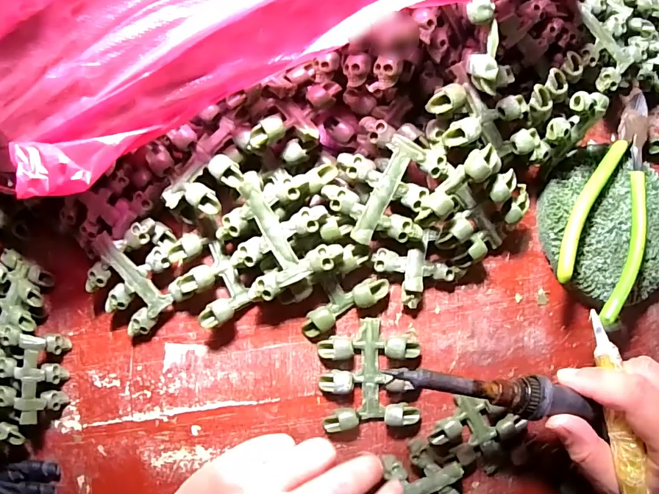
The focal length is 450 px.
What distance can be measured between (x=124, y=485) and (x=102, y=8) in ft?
0.938

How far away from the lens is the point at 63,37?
0.178 metres

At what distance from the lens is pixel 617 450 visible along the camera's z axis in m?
0.184

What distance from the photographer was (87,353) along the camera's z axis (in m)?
0.263

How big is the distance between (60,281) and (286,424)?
0.178m

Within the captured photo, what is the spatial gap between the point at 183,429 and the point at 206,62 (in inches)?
8.65

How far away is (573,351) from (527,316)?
41 mm

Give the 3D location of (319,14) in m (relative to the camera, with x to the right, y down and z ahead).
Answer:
(-0.006, -0.126, 0.222)

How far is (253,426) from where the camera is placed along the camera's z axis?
254 millimetres

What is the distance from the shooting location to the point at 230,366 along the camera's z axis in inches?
10.24

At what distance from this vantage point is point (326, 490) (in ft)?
0.644

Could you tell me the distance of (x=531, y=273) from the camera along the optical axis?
26.0 cm

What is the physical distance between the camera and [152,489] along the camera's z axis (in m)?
0.251

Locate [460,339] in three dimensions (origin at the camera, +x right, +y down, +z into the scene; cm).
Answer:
(7.7, 5.4, 25.6)

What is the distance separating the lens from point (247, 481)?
0.209m

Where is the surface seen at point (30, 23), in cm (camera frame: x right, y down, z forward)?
(-15.3, -11.7, 17.4)
